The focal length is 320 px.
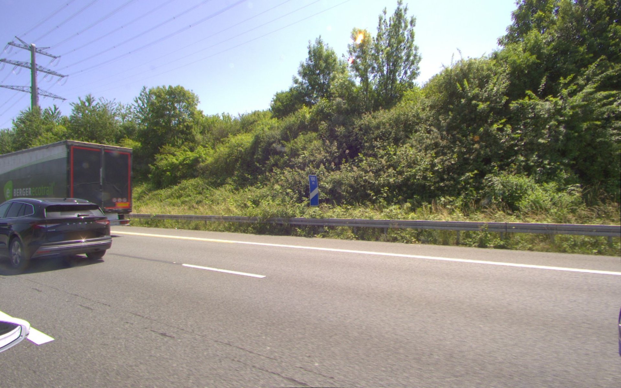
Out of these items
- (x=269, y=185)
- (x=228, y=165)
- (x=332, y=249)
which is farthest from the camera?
(x=228, y=165)

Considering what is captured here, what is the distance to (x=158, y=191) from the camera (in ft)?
88.8

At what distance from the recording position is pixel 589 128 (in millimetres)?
12855

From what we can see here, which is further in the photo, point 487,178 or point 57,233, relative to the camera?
point 487,178

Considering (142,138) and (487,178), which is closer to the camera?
(487,178)

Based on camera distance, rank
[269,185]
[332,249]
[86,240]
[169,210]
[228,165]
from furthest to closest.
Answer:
1. [228,165]
2. [169,210]
3. [269,185]
4. [332,249]
5. [86,240]

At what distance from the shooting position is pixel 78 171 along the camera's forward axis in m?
12.5

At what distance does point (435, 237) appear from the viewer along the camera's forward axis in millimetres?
11462

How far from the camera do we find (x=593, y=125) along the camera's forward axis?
1259cm

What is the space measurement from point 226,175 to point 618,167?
22.5 meters

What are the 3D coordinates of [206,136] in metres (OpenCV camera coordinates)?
(-11.68, -6.85, 35.54)

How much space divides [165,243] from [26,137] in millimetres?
52556

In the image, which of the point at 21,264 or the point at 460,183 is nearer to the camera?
the point at 21,264

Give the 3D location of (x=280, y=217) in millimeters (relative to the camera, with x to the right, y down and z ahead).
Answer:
(-1471, 797, 15345)

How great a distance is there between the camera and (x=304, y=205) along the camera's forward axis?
15.7 metres

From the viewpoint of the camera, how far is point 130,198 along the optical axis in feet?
46.9

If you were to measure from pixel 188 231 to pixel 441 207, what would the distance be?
1223 cm

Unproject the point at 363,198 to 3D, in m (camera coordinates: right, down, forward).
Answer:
(2.68, -0.09, 16.21)

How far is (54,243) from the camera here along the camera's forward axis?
279 inches

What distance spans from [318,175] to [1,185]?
54.8 feet

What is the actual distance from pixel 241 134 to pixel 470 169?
65.1 ft

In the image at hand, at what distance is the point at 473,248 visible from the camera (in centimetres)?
1031

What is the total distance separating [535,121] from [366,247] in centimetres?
1040
